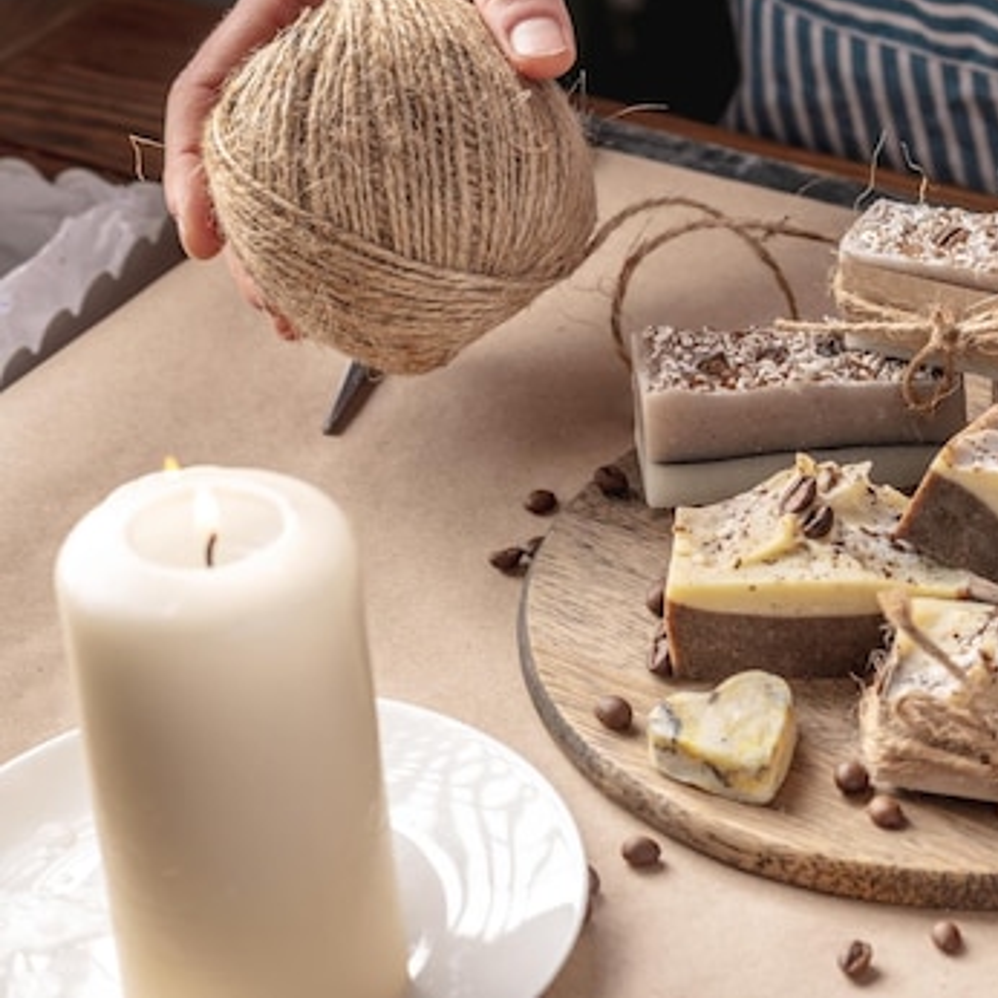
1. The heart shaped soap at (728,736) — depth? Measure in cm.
93
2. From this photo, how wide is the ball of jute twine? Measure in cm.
9
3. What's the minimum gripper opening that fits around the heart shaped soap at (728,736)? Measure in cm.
3
